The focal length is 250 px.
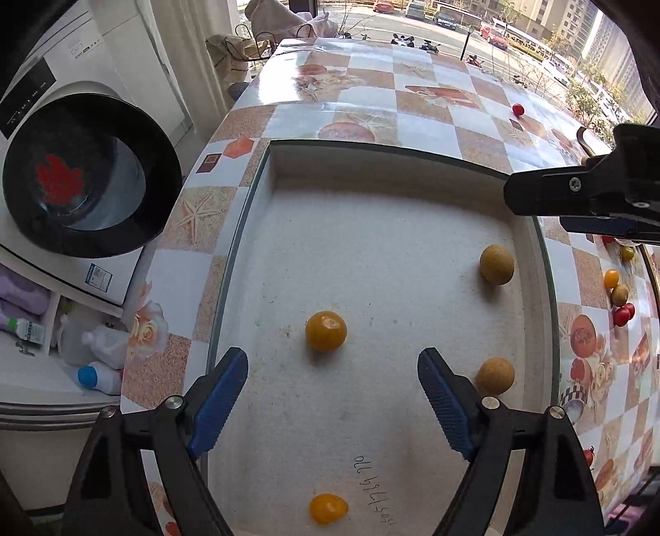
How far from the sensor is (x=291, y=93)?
0.24 meters

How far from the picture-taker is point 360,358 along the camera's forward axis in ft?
0.47

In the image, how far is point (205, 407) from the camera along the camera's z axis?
7.0 cm

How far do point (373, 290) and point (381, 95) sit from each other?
0.24 metres

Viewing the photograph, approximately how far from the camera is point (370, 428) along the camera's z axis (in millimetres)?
130

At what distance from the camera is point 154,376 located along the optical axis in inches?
5.56

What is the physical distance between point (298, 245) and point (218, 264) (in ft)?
0.19

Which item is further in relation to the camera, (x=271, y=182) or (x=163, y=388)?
(x=271, y=182)

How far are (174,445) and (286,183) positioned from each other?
18.5 cm

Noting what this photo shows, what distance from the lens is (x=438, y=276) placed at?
0.525ft

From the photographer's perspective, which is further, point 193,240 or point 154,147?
point 154,147

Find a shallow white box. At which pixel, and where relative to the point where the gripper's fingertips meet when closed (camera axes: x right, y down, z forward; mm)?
[264, 173], offset (-47, -110, 31)

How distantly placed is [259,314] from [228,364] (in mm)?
61

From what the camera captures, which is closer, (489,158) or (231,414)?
(231,414)

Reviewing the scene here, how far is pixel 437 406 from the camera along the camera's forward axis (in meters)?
0.09

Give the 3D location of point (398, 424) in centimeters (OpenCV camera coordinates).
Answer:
(3.9, 8.4, 13.0)

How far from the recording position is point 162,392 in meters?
0.14

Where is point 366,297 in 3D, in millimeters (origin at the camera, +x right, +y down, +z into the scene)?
(21, 9, 156)
